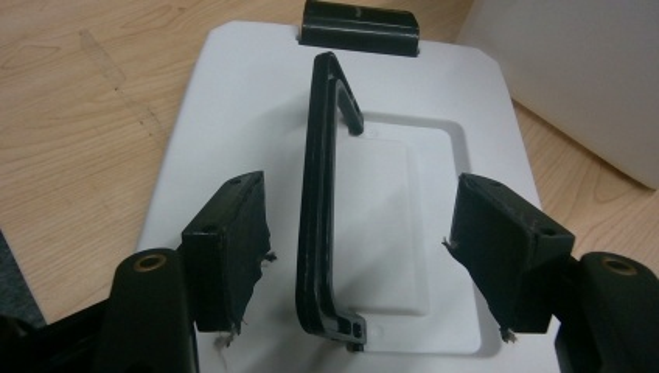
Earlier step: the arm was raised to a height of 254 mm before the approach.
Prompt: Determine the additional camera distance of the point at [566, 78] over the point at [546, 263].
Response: 12.1 cm

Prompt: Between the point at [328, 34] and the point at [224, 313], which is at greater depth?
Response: The point at [328, 34]

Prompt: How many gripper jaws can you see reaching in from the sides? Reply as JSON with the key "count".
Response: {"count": 2}

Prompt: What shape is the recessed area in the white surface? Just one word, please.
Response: Rectangle

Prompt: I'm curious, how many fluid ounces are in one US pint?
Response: There are 16 US fluid ounces in one US pint.

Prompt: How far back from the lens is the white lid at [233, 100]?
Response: 17.7 cm

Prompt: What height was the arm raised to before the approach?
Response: 254 mm

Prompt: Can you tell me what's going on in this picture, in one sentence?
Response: A gripper with dark, worn pads is positioned around a black handle on a white lid-like panel, which sits on a wood-grain surface.

